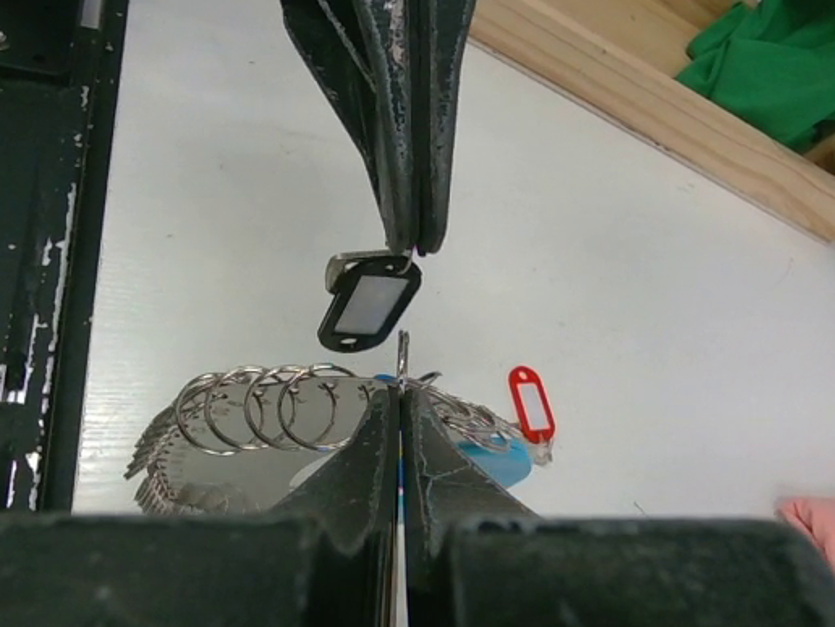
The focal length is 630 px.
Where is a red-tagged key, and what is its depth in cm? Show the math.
Pixel: (528, 391)
Edge pixels: (522, 367), (542, 442)
Size in pixels = √((542 - 522)² + (442 - 367)²) = 78 px
True size ≈ 4.8 cm
Distance = focal length · true size / size in pixels = 630 · 4.8 / 78 = 38.8 cm
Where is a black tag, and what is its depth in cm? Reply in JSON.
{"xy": [376, 287], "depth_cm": 15.9}
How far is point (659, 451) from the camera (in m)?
0.40
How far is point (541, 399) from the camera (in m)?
0.38
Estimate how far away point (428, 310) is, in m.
0.38
